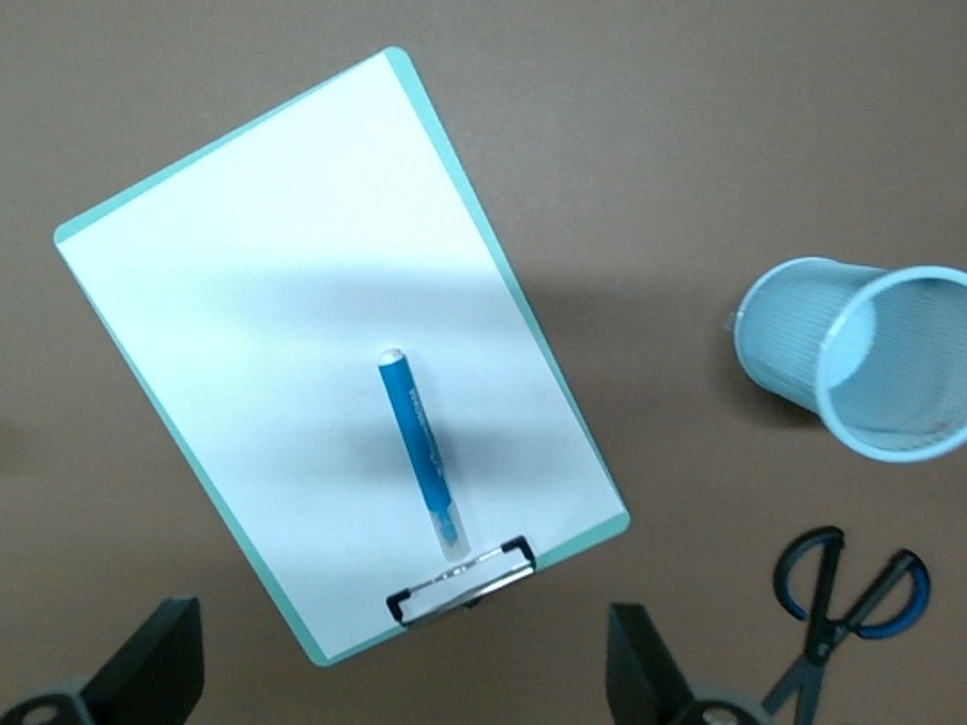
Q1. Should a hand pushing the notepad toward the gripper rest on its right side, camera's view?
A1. no

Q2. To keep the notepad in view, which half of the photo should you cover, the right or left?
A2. right

